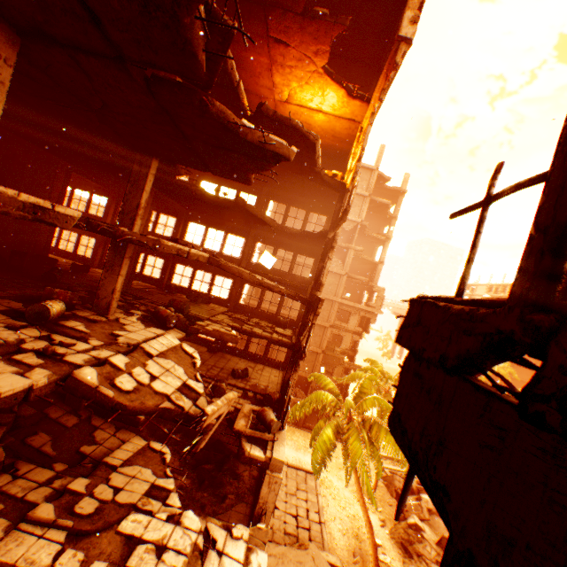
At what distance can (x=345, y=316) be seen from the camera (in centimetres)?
4247

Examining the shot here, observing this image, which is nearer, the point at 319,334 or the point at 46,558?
the point at 46,558

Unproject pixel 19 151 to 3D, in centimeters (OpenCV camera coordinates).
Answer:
(-1186, -594, 1272)

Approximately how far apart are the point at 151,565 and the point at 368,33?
63.4 feet

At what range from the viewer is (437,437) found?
5.42 ft

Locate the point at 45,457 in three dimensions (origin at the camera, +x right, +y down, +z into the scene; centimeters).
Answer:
(-645, 472, 769)

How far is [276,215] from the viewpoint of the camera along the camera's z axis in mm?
37656

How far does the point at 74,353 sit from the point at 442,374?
7436mm

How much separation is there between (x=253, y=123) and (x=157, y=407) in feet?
34.2

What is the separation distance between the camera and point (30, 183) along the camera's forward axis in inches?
537

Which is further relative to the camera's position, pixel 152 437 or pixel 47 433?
pixel 152 437

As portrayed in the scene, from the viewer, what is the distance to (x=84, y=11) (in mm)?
3953

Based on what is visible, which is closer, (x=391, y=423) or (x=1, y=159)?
(x=391, y=423)

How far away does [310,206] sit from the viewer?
1934 cm

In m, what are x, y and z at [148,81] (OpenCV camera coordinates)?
(-2.59, -3.88, 5.43)

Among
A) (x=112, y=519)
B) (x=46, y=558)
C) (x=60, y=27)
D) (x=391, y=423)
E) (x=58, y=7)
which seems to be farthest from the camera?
(x=112, y=519)

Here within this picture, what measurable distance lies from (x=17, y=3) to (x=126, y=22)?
191cm

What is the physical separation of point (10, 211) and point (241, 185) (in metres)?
16.9

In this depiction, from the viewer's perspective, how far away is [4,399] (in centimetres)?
444

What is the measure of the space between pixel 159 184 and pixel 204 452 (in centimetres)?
1238

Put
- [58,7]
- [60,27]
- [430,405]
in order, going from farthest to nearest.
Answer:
1. [60,27]
2. [58,7]
3. [430,405]

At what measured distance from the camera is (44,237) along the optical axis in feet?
49.9

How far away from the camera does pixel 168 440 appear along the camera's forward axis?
12.4 metres
